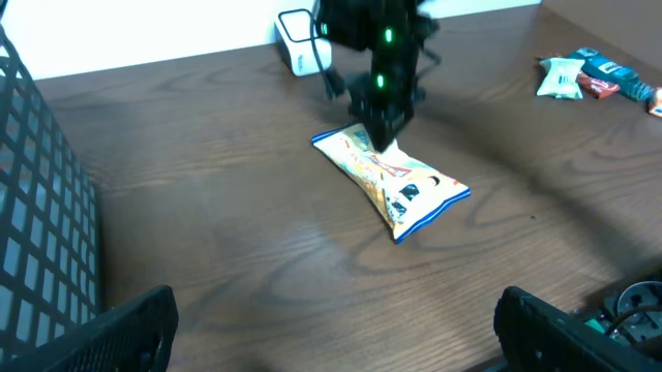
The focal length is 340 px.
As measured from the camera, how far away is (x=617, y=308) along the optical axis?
1.289 feet

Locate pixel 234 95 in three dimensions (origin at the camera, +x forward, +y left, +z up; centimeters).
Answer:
(63.1, 18.9, 17.1)

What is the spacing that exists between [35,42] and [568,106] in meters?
1.017

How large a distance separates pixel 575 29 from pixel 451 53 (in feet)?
1.387

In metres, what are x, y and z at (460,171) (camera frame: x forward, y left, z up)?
(0.549, -0.207, 0.025)

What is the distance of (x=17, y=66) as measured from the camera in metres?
0.298

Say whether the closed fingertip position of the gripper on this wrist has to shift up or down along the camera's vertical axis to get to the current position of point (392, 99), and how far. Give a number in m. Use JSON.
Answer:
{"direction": "up", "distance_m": 0.142}

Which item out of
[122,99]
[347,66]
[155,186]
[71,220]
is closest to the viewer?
[71,220]

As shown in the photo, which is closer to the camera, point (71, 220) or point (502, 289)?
point (71, 220)

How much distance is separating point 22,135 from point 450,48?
2.646 ft

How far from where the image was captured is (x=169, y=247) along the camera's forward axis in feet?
1.412

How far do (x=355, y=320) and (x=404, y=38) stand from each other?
323 mm

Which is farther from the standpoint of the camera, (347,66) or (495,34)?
(495,34)

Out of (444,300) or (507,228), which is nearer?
(444,300)

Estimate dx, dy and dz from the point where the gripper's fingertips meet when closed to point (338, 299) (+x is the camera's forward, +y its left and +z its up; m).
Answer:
(0.309, -0.006, -0.103)

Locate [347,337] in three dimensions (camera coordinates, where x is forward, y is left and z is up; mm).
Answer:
(378, -14, -171)

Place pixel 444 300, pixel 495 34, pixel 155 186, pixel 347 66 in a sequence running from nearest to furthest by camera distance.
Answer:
pixel 444 300, pixel 155 186, pixel 347 66, pixel 495 34

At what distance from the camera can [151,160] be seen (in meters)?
0.519

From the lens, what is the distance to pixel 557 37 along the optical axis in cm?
87.2

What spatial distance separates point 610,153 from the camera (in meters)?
0.598

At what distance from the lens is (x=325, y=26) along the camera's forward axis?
0.396 m

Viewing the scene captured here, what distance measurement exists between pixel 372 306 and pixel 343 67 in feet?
1.658

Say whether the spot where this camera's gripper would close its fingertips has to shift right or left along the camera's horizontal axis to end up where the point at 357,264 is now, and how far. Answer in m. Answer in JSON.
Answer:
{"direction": "right", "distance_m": 0.031}

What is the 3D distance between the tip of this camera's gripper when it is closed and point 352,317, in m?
0.321

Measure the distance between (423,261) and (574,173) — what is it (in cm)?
33.6

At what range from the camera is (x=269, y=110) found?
0.612m

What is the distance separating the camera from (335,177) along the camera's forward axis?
0.523 m
